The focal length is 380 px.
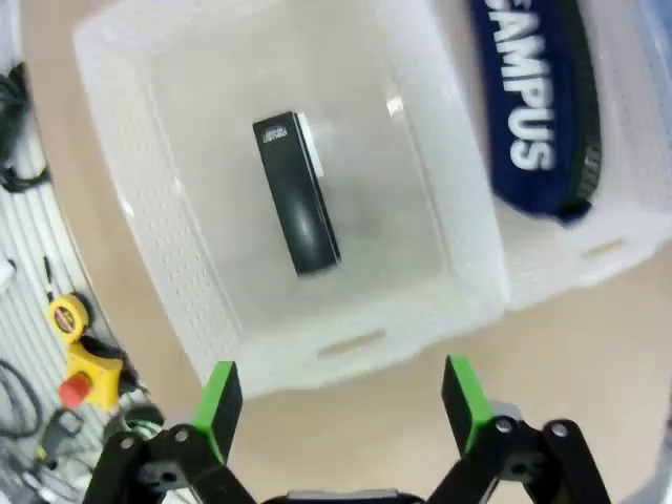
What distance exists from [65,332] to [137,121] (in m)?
0.346

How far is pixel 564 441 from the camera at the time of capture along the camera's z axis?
87mm

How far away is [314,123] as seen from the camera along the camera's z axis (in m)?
0.275

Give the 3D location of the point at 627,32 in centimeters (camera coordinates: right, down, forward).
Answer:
(25.0, -19.6, 21.3)

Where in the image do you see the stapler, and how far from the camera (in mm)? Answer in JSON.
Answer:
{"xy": [296, 193], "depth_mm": 248}

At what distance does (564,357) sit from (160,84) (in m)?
0.450

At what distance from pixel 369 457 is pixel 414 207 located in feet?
0.832

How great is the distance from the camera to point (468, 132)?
8.17 inches

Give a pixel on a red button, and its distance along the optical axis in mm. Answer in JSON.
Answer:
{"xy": [79, 383], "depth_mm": 395}

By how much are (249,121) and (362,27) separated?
0.114 m

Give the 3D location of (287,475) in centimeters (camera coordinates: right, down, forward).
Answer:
(-5.3, 23.0, 36.1)

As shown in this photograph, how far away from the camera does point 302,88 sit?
267 millimetres

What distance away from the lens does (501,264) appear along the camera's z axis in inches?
9.10

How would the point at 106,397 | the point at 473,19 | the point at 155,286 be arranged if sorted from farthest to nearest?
the point at 106,397, the point at 473,19, the point at 155,286

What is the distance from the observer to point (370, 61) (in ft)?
0.861

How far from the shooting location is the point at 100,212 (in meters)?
0.290

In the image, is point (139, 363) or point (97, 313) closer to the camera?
point (139, 363)

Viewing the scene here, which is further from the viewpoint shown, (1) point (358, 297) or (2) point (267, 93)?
(1) point (358, 297)

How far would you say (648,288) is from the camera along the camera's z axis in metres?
0.316
